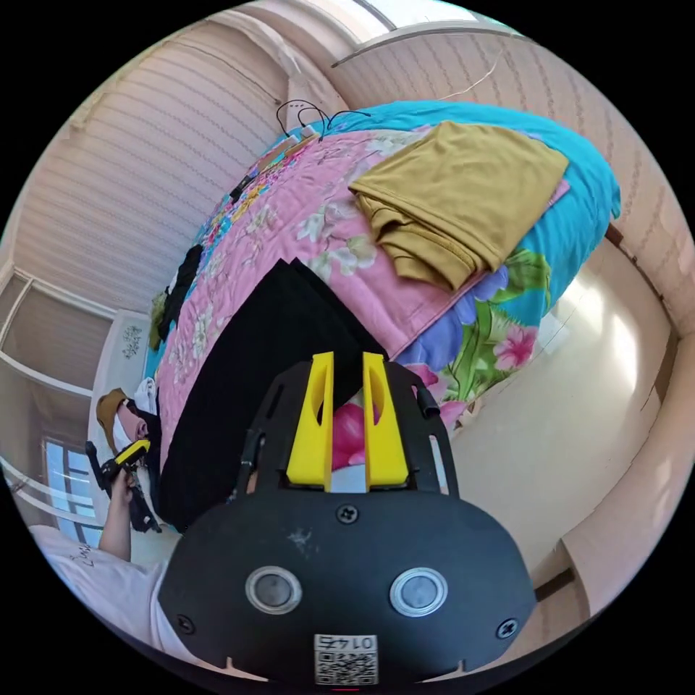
camera depth of the surface at column 449, row 409: 436 mm
camera depth of the surface at column 436, row 386: 407 mm
camera depth of the surface at column 347, row 182: 582 mm
